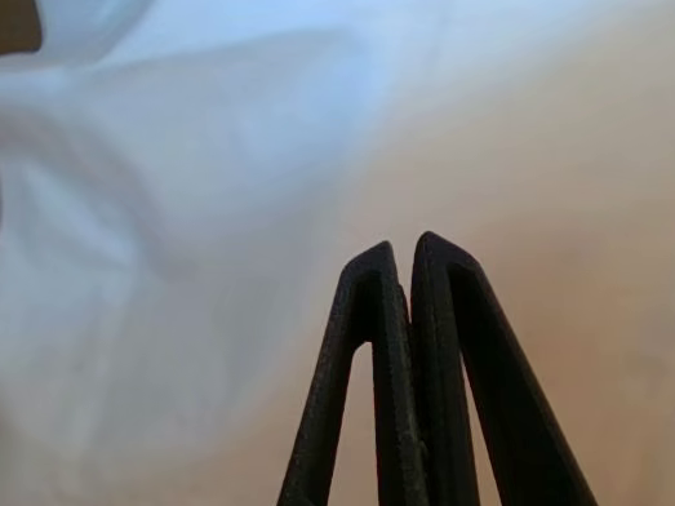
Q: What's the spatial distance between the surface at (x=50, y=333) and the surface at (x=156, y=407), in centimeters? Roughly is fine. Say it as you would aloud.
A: Four centimetres
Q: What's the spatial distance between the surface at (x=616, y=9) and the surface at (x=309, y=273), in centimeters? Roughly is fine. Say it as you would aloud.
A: Ten centimetres
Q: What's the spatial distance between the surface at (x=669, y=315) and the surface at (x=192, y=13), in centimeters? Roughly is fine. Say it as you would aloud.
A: Fifteen centimetres
